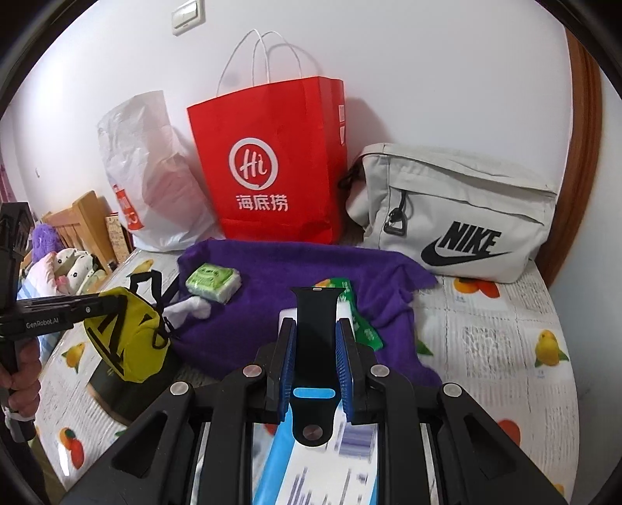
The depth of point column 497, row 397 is 18.0cm.
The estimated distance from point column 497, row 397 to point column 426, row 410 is 22.9cm.
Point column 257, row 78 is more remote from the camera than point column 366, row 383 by 26.1cm.
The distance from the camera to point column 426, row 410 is 6.3cm.
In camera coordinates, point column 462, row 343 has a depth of 24.6cm.
